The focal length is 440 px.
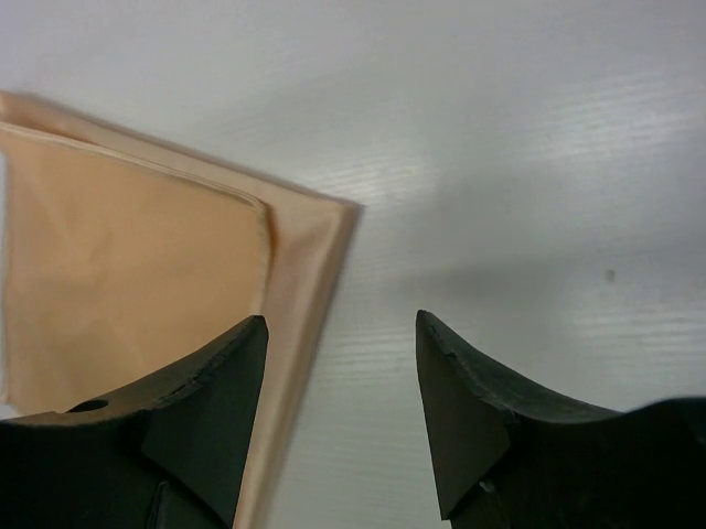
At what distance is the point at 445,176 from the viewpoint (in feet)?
0.65

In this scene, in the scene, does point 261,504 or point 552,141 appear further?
point 261,504

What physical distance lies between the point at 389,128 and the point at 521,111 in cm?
5.8

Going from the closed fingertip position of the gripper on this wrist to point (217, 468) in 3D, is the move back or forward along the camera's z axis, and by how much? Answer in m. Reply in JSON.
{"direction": "back", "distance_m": 0.052}

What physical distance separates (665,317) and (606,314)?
0.072 ft

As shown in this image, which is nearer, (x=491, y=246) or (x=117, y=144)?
(x=491, y=246)

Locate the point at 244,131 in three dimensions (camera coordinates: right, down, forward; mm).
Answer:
(-59, -72, 230)

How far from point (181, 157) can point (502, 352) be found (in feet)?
0.66

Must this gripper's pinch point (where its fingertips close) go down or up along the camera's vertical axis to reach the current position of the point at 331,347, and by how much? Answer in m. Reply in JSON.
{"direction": "down", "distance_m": 0.024}

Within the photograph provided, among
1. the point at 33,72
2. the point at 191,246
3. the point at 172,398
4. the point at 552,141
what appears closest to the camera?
the point at 172,398

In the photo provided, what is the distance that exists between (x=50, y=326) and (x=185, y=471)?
302 mm

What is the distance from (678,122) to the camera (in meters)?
0.17

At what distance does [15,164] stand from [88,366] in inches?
5.82

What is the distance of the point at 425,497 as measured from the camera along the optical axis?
232 millimetres

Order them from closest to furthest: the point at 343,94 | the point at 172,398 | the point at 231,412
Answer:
the point at 172,398 < the point at 231,412 < the point at 343,94

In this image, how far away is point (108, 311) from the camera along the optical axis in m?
0.29

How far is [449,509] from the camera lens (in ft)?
0.32

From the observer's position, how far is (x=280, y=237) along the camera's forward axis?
0.23m

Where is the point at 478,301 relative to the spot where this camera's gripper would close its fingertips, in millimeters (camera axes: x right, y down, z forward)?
(63, -3, 55)

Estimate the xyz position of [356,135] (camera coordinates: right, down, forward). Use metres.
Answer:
(0.001, -0.064, 0.209)

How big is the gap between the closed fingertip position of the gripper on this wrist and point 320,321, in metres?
0.09

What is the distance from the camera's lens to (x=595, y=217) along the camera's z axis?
7.10 inches

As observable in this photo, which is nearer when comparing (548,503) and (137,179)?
(548,503)

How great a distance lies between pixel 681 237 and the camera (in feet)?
0.56

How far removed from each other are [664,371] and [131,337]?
0.970 feet

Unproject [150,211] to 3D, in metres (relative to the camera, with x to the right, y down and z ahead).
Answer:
(-0.121, -0.034, 0.258)

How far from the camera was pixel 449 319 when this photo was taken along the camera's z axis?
0.21m
